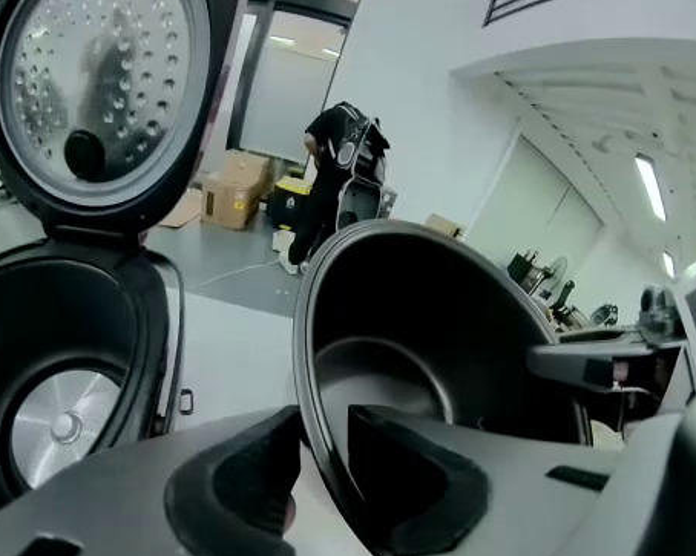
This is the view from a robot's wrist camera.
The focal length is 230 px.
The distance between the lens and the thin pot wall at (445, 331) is 185 mm.
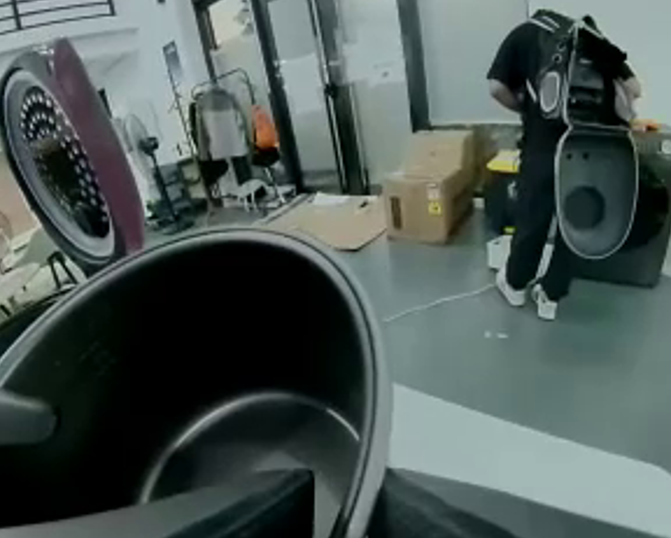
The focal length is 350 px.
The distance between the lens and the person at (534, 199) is 1344 mm.
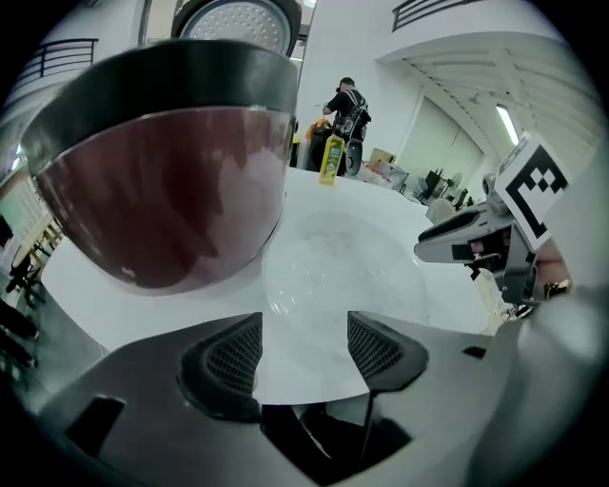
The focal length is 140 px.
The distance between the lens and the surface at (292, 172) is 465 mm.
